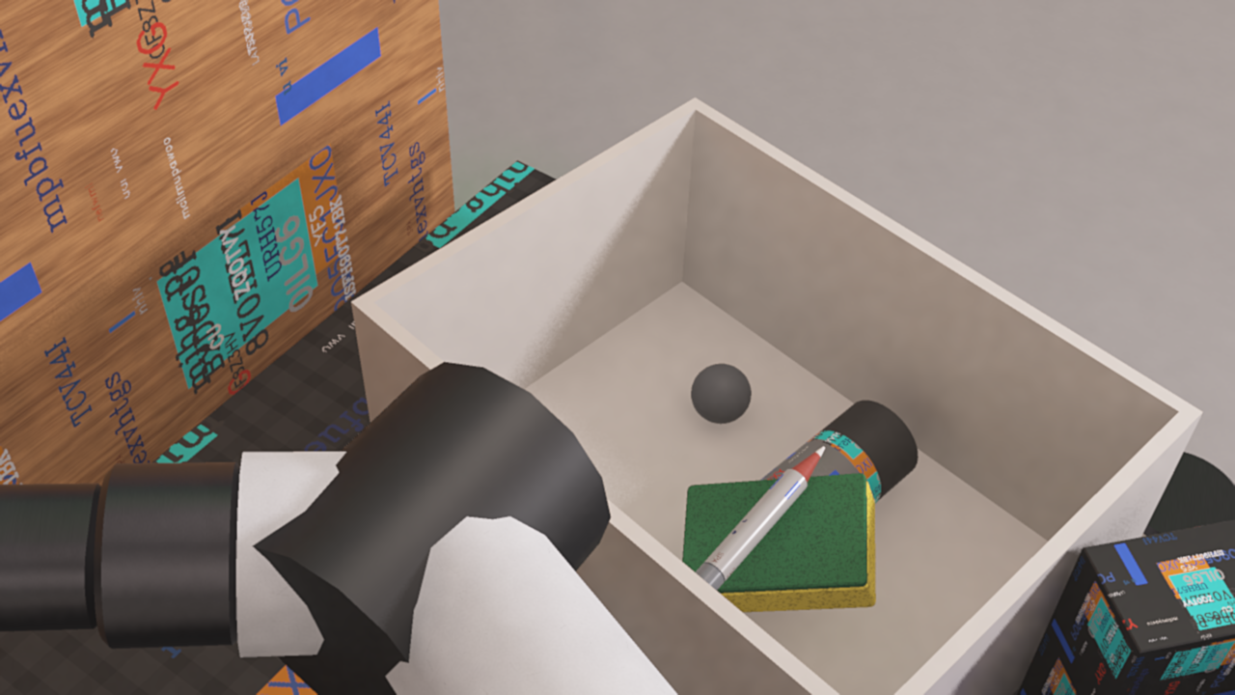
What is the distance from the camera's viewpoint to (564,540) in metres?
0.550

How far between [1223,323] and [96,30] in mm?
1791

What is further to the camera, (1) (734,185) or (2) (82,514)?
(1) (734,185)

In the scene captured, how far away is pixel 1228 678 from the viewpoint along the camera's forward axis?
2.439 ft

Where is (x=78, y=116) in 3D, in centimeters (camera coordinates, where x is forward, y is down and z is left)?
(90.6, -14.8, 34.4)

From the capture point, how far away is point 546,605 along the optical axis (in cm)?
48.6

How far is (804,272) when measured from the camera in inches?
39.17

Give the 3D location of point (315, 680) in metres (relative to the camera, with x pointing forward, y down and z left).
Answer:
(0.561, 0.131, 0.120)

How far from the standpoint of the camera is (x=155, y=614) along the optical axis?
512 mm

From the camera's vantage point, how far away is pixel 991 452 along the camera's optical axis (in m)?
0.946

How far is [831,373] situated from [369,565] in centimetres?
58.9

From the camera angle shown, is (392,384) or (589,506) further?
(392,384)

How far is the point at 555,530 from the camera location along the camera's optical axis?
0.542 m

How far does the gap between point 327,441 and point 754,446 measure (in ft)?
0.984

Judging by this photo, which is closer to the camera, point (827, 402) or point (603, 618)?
point (603, 618)

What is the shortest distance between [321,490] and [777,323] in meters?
0.575

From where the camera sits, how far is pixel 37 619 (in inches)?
20.37
